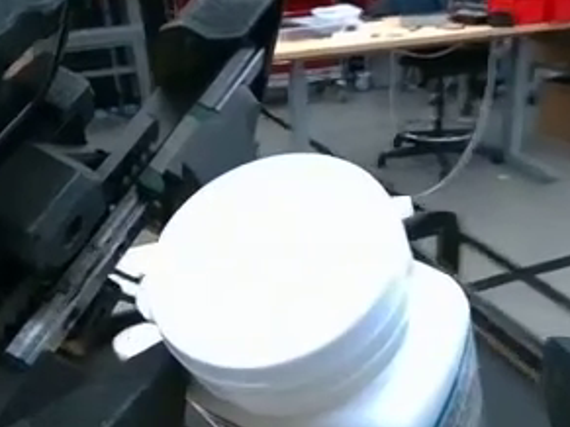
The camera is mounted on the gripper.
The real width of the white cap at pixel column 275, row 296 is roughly 0.041 m.
